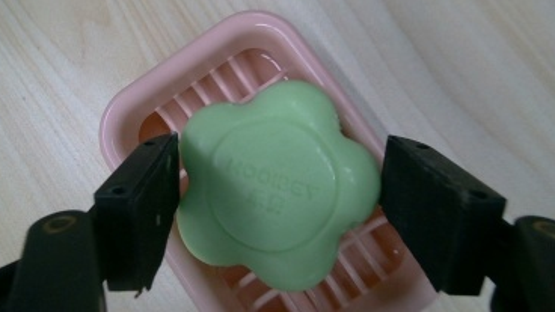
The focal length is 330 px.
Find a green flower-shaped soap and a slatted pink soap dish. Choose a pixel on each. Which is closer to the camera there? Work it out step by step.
Green flower-shaped soap: at (276, 183), depth ≈ 9.6 cm
Slatted pink soap dish: at (147, 98), depth ≈ 12.1 cm
Compare the depths: 9.6 < 12.1
Closer to the camera: green flower-shaped soap
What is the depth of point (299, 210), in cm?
9.5
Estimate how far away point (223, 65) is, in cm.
12.6
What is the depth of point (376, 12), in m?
0.150
